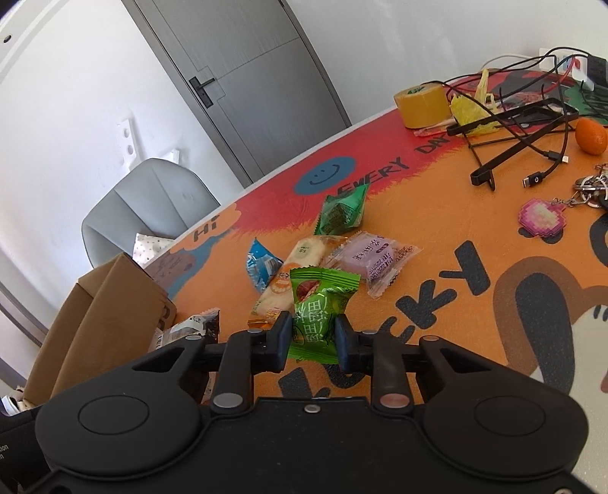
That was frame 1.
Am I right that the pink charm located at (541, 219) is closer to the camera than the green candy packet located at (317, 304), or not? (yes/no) no
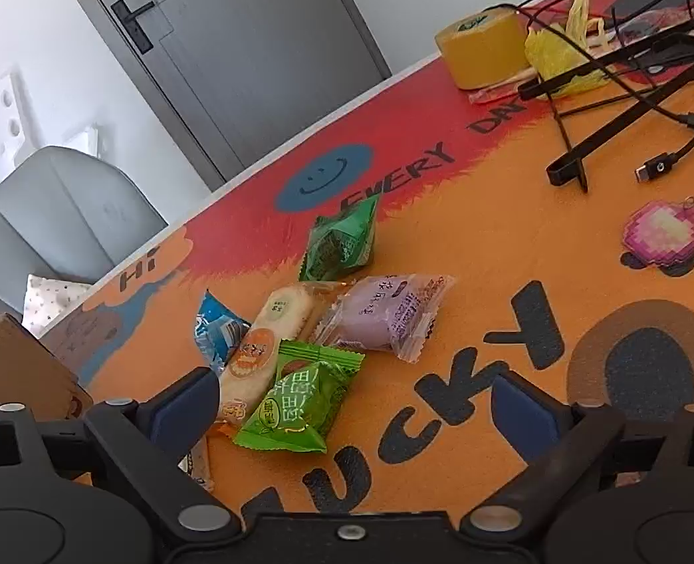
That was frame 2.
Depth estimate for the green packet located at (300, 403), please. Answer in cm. 20.6 centimetres
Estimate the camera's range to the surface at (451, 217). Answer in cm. 29.0 centimetres
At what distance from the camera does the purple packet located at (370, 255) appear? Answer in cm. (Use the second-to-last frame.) 19.8 centimetres
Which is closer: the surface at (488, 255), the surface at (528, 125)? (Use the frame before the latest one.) the surface at (488, 255)
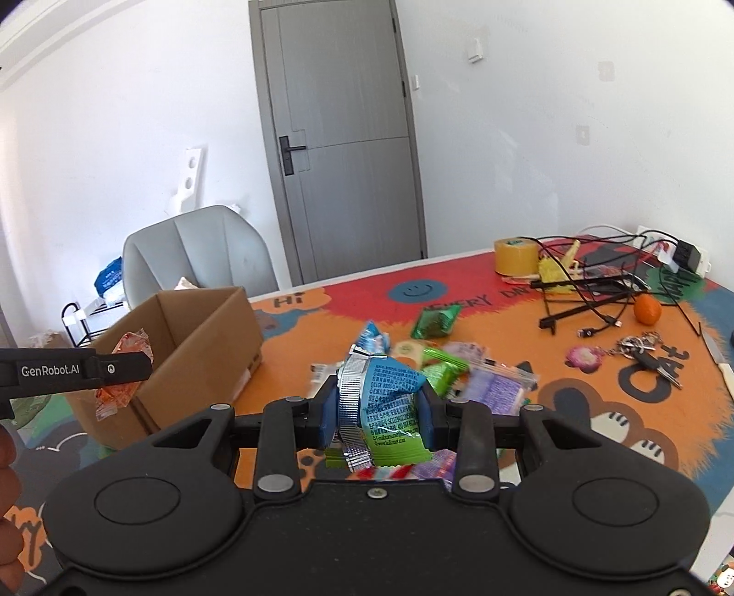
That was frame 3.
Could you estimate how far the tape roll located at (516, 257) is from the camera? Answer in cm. 52.6 centimetres
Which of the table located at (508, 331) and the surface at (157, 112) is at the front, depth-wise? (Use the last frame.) the table located at (508, 331)
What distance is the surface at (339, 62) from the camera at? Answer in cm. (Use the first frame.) 132.0 centimetres
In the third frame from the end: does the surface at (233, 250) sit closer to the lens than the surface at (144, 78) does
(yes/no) yes
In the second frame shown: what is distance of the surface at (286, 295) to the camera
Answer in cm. 26.9 centimetres
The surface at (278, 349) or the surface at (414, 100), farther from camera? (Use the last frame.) the surface at (414, 100)
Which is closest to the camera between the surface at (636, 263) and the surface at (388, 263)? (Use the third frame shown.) the surface at (636, 263)
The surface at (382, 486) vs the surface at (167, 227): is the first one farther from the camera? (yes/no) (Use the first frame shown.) no
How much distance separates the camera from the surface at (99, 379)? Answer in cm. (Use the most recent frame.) 12.0 centimetres
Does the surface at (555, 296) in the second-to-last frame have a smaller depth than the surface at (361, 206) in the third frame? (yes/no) yes
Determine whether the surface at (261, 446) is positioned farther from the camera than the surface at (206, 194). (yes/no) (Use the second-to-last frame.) no
